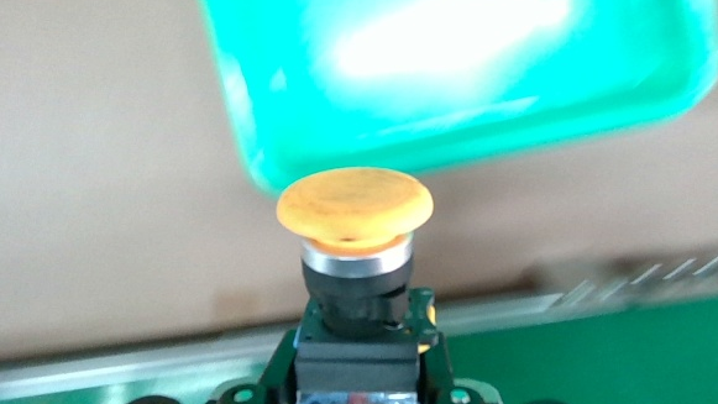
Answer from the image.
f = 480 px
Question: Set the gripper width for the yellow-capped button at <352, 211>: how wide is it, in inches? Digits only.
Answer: 1.6

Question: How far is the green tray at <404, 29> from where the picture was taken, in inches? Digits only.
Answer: 10.6

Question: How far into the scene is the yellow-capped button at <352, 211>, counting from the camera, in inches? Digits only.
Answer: 4.8

